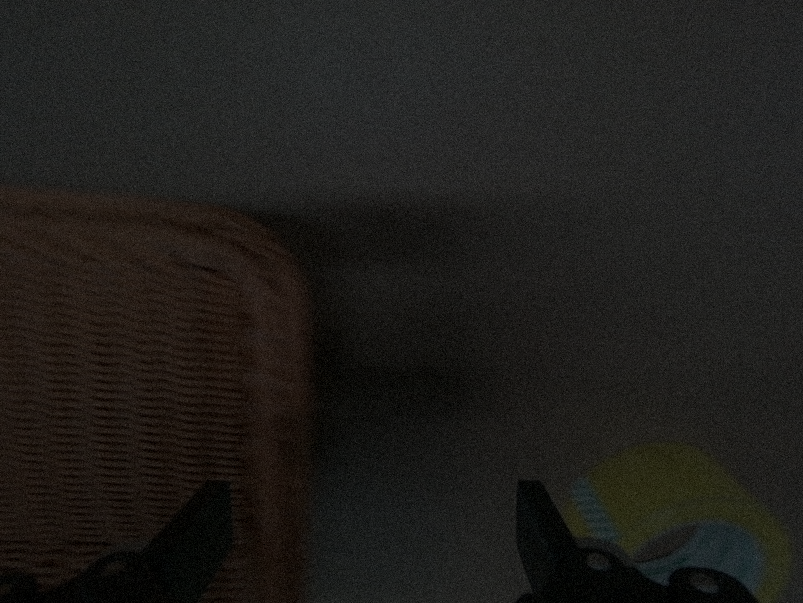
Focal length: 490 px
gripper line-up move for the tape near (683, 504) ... 150 mm to the right / 44 mm down
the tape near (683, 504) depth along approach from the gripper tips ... 75 mm
